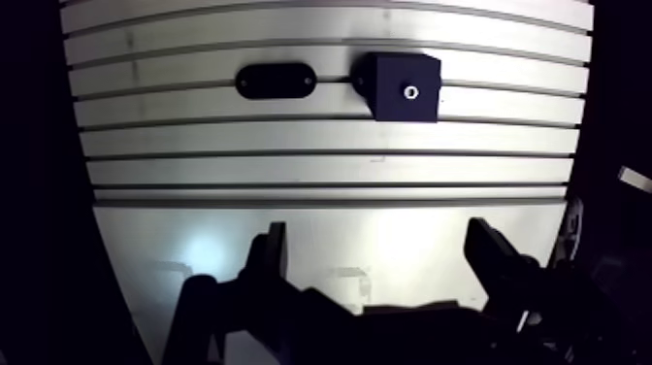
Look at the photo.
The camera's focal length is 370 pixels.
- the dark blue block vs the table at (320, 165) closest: dark blue block
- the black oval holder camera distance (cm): 45
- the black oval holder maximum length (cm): 11
